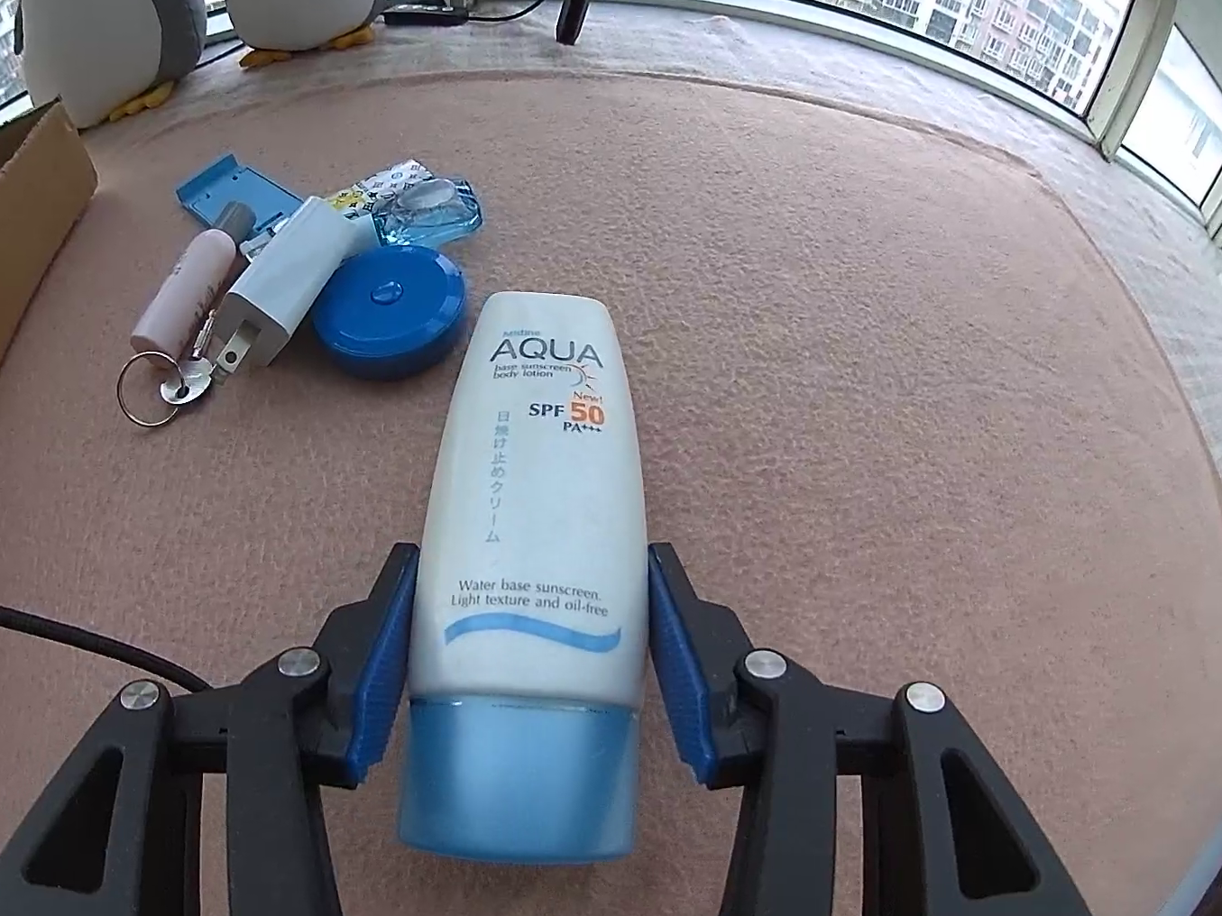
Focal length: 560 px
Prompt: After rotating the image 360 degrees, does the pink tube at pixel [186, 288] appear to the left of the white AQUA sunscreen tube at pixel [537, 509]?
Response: yes

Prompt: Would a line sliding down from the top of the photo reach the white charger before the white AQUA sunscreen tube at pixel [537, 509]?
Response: yes

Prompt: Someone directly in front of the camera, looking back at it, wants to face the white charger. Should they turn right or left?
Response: right

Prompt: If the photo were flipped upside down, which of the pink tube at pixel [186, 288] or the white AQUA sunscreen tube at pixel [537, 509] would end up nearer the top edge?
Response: the white AQUA sunscreen tube

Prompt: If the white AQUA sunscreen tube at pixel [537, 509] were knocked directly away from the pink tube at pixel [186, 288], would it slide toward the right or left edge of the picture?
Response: right

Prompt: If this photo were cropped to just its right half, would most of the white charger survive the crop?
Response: no

